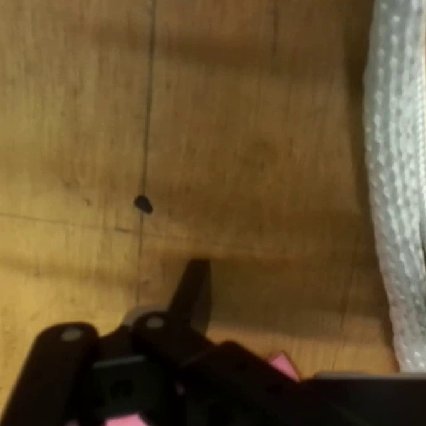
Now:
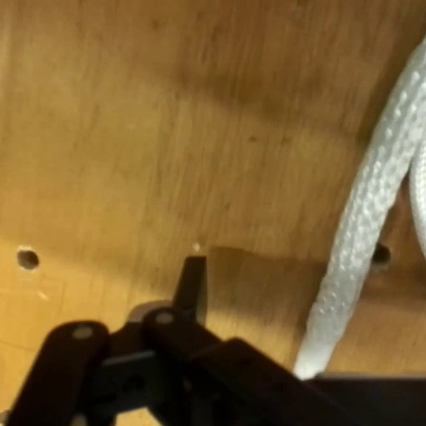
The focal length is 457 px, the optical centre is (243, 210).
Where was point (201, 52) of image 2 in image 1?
out of view
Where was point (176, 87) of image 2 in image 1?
out of view
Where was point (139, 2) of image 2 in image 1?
out of view
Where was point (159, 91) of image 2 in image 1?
out of view
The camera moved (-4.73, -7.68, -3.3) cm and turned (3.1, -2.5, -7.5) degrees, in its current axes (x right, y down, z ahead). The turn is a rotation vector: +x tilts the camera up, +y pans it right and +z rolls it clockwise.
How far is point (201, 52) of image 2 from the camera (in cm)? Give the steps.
Same point in image 1: out of view, so can't triangulate
Depth by eye: about 14.8 cm
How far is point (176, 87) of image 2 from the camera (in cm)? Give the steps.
Same point in image 1: out of view, so can't triangulate
Depth by eye: about 15.2 cm
